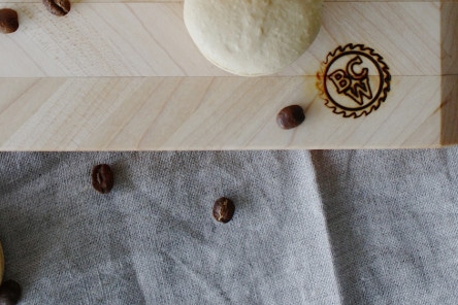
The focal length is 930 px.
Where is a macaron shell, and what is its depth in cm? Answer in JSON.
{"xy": [257, 25], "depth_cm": 31.6}
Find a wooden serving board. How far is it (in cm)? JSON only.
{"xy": [116, 11], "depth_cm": 34.5}
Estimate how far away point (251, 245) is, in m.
0.370
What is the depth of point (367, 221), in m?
0.370
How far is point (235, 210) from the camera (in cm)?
37.0
